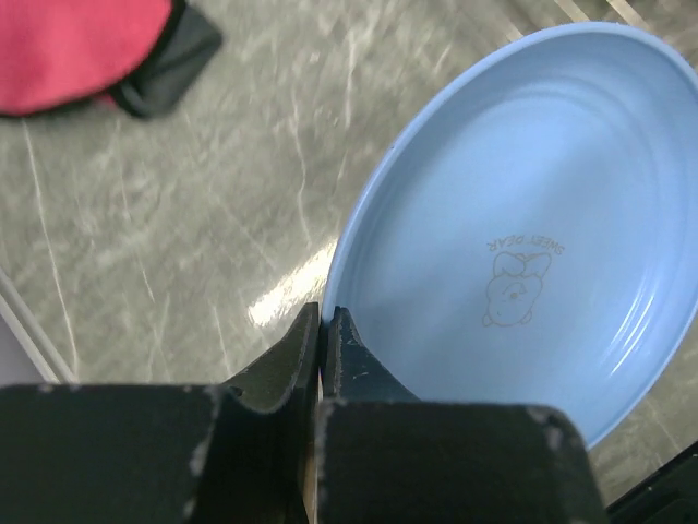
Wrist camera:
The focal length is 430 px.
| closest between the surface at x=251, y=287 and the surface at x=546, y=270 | The surface at x=546, y=270 |
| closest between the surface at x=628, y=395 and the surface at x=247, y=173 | The surface at x=628, y=395 |
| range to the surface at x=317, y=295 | 350 millimeters |
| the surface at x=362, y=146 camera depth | 354 millimeters |
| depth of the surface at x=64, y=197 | 365 millimeters |
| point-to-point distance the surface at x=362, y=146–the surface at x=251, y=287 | 148 millimeters |
